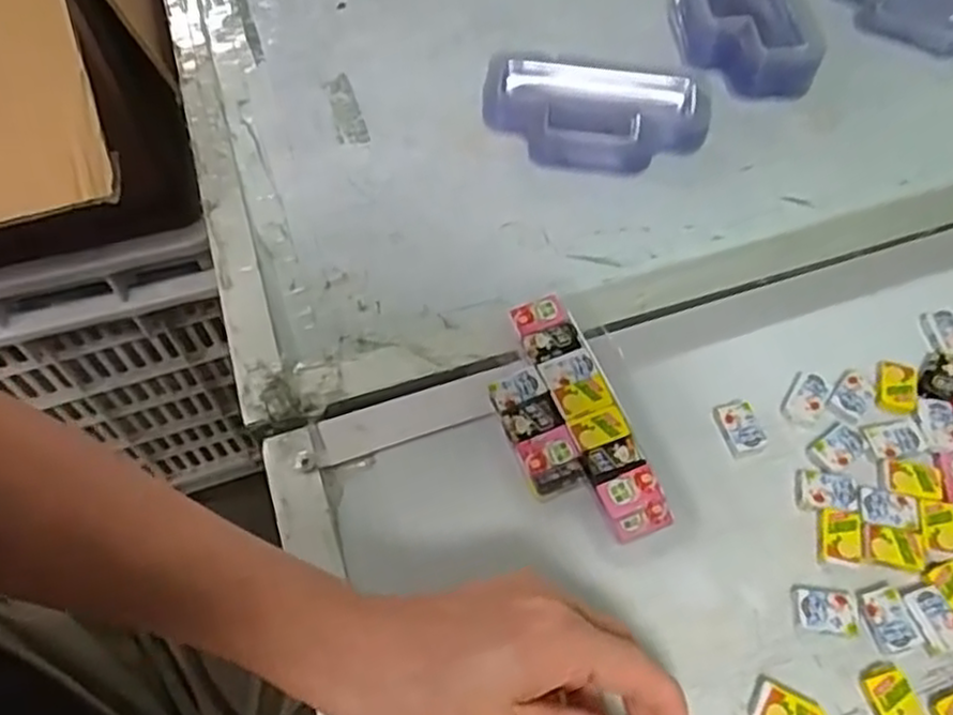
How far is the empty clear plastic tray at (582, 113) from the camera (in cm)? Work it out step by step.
Edge pixels: (483, 103), (707, 131)
Actual size ~ 14.3 cm
Size in pixels = sqrt((707 - 483)**2 + (131 - 103)**2) = 226 px
Focal length ~ 770 px
Distance from the camera = focal length * actual size / size in pixels = 770 * 14.3 / 226 = 48.7 cm
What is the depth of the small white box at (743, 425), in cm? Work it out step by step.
Edge pixels: (728, 402), (753, 453)
Actual size ~ 2.8 cm
Size in pixels = sqrt((753 - 728)**2 + (453 - 402)**2) = 57 px
Distance from the camera = focal length * actual size / size in pixels = 770 * 2.8 / 57 = 37.8 cm
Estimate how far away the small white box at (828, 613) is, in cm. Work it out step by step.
Edge pixels: (794, 607), (857, 614)
Actual size ~ 2.7 cm
Size in pixels = sqrt((857 - 794)**2 + (614 - 607)**2) = 63 px
Distance from the camera = focal length * actual size / size in pixels = 770 * 2.7 / 63 = 33.0 cm
